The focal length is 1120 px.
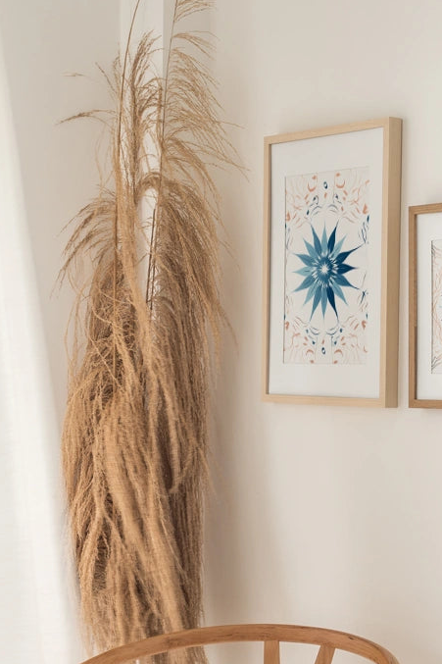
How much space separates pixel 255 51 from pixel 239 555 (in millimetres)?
1029

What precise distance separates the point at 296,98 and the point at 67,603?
1.07 meters

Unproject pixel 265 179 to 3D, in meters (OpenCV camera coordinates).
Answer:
(0.09, -0.30, 2.24)

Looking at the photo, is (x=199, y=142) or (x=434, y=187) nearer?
(x=434, y=187)

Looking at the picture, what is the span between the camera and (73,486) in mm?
2104

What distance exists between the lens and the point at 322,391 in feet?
6.98

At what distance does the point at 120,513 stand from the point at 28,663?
32cm

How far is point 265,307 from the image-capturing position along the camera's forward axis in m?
2.23

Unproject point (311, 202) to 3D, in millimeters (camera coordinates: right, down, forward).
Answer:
(174, -248, 2168)

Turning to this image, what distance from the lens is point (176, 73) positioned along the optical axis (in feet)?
7.57

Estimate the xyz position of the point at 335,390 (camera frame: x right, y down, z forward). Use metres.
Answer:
(0.22, 0.11, 2.10)

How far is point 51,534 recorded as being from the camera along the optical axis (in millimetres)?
2096

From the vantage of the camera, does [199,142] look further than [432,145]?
Yes

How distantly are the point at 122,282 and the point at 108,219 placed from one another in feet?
0.48

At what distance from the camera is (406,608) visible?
199 centimetres

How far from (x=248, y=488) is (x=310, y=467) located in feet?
0.56

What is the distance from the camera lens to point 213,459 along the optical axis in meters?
2.34

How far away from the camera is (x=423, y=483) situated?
77.4 inches

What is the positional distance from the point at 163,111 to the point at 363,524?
35.2 inches

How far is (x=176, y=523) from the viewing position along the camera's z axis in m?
2.16
